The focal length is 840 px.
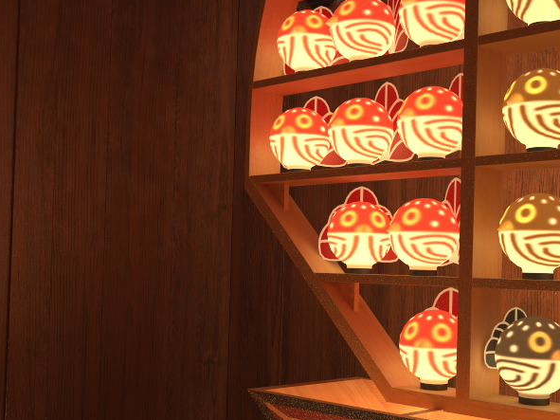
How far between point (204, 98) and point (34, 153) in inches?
26.4

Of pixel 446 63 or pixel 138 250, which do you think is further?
pixel 138 250

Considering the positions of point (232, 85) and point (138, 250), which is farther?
point (232, 85)

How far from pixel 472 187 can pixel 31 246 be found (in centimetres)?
140

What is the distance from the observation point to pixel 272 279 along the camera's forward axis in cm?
279

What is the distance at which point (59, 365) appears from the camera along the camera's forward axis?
2.47 m

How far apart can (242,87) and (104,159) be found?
2.00ft

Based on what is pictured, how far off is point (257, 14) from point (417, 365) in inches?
67.2

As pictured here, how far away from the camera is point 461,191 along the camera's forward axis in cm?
153

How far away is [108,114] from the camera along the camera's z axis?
2622mm

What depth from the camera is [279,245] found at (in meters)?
2.78

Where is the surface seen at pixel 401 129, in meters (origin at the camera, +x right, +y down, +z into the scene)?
(0.24, -0.16, 1.64)

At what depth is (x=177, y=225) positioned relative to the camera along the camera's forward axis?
2.79 metres

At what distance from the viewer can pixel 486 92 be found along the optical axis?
5.08 feet

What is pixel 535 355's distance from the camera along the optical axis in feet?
4.58

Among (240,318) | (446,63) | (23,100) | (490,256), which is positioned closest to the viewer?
(490,256)

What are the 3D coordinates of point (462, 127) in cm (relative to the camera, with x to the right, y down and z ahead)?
(34, -15, 154)

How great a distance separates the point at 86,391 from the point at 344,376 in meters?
0.78

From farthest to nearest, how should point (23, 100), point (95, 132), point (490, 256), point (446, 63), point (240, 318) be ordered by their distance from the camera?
point (240, 318) → point (95, 132) → point (23, 100) → point (446, 63) → point (490, 256)

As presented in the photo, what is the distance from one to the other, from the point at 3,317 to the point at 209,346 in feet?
2.48

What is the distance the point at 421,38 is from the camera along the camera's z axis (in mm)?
1651

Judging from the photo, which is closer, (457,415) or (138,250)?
(457,415)

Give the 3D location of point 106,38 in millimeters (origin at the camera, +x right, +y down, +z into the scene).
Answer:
(-533, -527, 2627)
